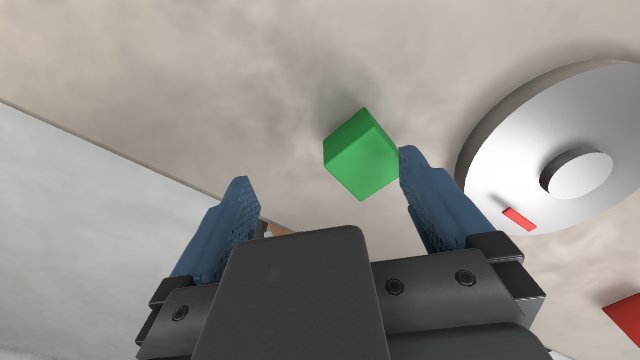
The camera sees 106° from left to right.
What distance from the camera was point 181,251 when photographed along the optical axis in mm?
1511

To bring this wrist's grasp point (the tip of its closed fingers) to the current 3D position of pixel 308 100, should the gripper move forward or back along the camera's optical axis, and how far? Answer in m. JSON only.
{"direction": "forward", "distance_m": 0.034}

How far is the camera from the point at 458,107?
0.641ft

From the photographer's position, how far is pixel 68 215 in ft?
4.415

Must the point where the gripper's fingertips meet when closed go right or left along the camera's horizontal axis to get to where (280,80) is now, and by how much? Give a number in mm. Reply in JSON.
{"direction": "left", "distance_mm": 33}

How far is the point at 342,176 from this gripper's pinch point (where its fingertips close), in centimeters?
2.4

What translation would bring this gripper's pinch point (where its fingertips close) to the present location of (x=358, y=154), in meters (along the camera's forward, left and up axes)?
(0.010, -0.024, 0.017)

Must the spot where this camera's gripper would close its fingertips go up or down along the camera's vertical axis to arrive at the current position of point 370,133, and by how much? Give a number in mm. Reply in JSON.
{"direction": "up", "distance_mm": 30}

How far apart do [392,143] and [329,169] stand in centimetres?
5.6

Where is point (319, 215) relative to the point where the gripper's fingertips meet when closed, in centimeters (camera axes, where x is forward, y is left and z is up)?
(10.1, 0.3, -3.8)

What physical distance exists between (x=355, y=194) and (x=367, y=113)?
0.061 metres

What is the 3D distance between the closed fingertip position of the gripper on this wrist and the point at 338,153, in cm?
2.4

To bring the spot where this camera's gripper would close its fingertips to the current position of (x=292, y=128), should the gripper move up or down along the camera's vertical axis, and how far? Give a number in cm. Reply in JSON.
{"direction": "up", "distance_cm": 4.3}

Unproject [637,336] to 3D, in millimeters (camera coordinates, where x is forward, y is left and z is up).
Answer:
(322, -419, -207)

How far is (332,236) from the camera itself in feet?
0.175

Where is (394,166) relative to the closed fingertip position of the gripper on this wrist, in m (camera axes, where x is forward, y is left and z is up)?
(0.015, -0.050, 0.009)

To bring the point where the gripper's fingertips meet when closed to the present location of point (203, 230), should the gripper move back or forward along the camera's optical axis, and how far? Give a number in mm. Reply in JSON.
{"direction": "back", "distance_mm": 42}

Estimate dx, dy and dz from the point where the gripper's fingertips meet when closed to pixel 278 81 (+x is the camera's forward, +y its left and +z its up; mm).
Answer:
(26, 34, 74)

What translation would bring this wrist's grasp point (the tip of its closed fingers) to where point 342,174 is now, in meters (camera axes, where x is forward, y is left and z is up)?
(0.019, -0.014, 0.004)

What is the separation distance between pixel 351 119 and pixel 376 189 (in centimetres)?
5.9
